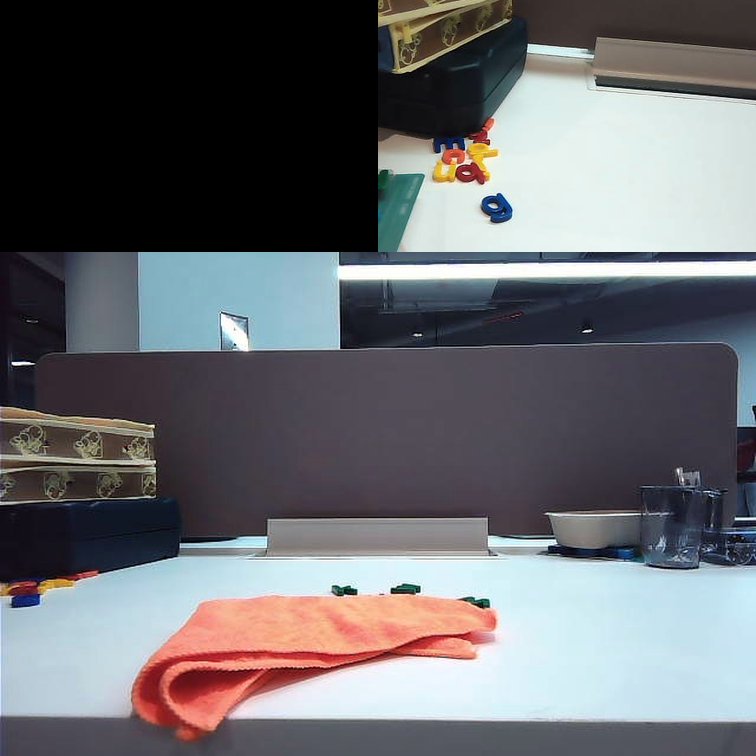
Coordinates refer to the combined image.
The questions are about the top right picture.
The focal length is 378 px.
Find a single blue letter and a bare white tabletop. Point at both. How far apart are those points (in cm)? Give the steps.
Single blue letter: at (497, 207), depth ~ 34.4 cm
Bare white tabletop: at (630, 214), depth ~ 34.8 cm
Gap across the image ~ 12.2 cm
Depth gap = 34.8 - 34.4 = 0.4 cm
Total distance = sqrt(gap across the image**2 + depth gap**2) = sqrt(12.2**2 + 0.4**2) = 12.2 cm
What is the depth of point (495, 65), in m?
0.463
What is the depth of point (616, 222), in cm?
33.9
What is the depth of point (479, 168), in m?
0.385
